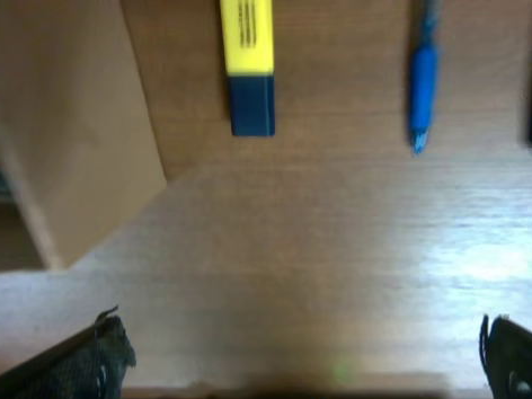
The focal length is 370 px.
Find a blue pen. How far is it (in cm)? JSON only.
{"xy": [425, 62], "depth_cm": 18.7}
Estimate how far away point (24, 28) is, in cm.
13.2
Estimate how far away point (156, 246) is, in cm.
25.3
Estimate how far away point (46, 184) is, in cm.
14.0
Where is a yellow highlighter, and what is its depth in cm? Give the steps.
Pixel: (247, 17)
Edges: (227, 68), (273, 67)
Size in the image = sqrt((273 - 227)^2 + (68 - 67)^2) = 46 px
Physical size: about 2.4 cm
Depth = focal length * physical size / size in the image = 370 * 2.4 / 46 = 19.3 cm
